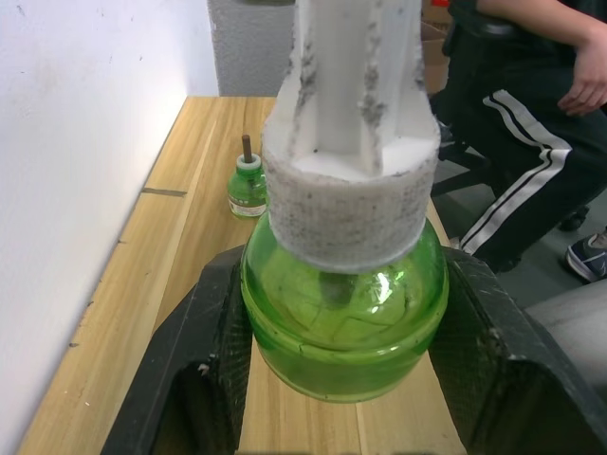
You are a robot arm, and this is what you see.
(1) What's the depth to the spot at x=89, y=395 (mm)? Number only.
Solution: 230
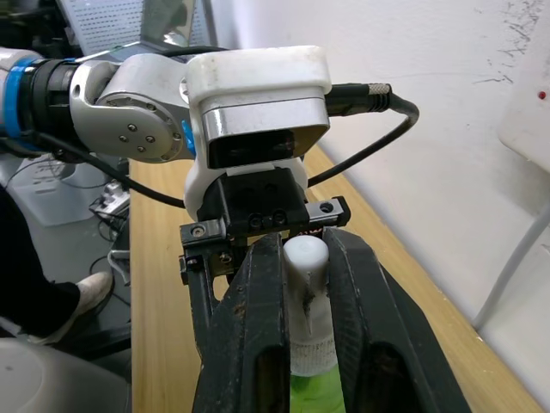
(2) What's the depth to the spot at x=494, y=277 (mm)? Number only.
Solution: 265
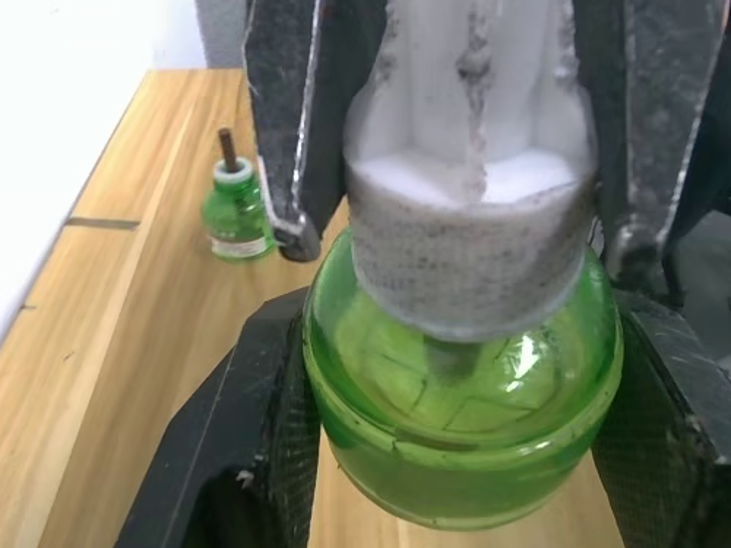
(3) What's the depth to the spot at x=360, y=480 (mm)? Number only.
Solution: 76
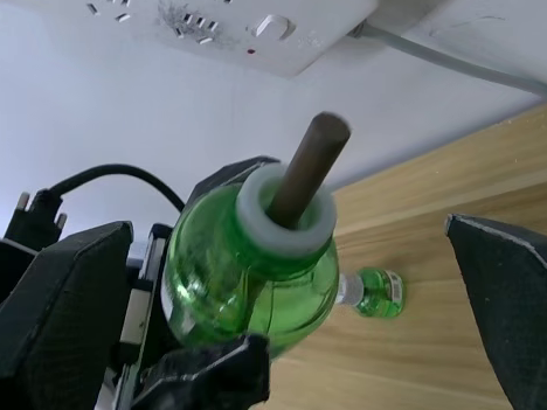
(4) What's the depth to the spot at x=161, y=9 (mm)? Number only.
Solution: 206
